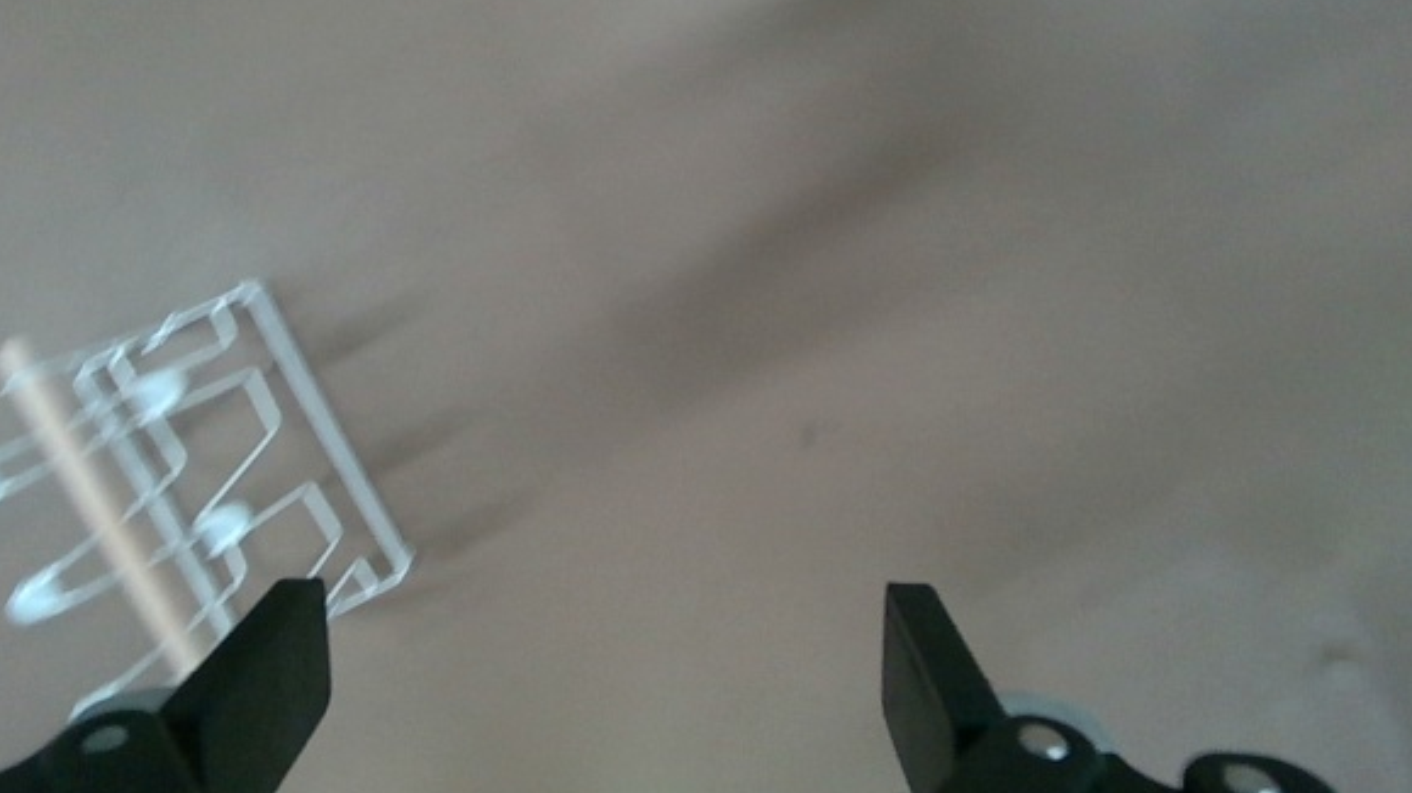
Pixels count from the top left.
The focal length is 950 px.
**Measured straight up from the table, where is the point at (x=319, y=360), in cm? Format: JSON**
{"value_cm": 0.0}

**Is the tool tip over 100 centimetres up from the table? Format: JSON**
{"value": false}

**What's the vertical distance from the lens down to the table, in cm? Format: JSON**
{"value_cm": 65.8}

